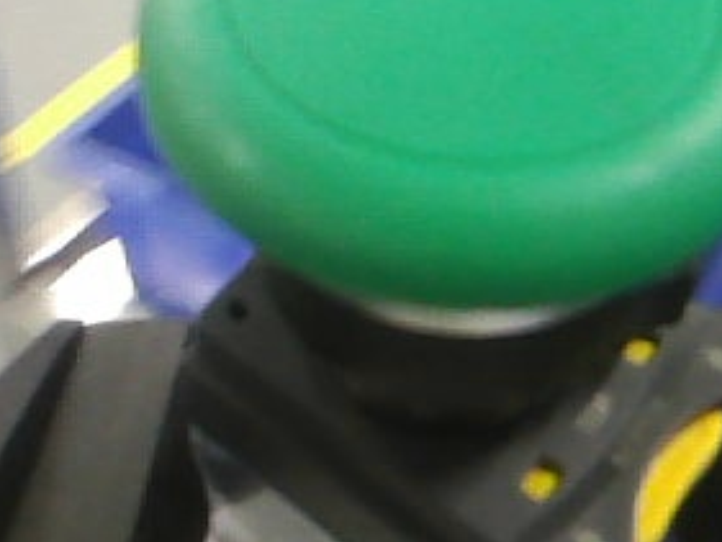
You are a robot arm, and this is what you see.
**Question:** Tell me which of pixel x=361, y=417 and the green button located at x=471, y=44 is more distant from the lens.
**Answer:** Pixel x=361, y=417, it's more distant.

**Question:** Less than 100 mm between the lens and pixel x=689, y=109? True or false?
**Answer:** true

**Question:** Guess how far pixel x=268, y=14 is from the lens.
**Answer:** Its depth is about 92 mm.

**Question:** Checking: how far is pixel x=458, y=104 from my camera right now?
**Answer:** About 88 mm.

**Question:** what depth is pixel x=109, y=419 at
**Answer:** Estimated at 105 mm.

